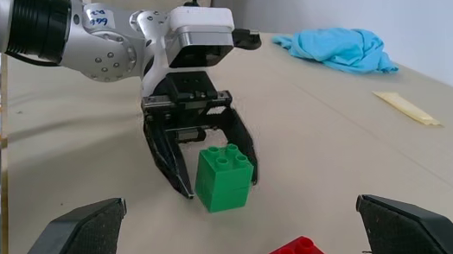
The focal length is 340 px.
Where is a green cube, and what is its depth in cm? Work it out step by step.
Pixel: (224, 177)
Opposite edges: (220, 210), (228, 144)
Size in the image = sqrt((228 - 220)^2 + (210 - 144)^2) = 66 px
Real size ≈ 5.0 cm
Distance = focal length * real size / size in the image = 340 * 5.0 / 66 = 25.8 cm
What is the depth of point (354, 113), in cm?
48.3
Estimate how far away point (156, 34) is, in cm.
29.1
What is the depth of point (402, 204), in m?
0.088
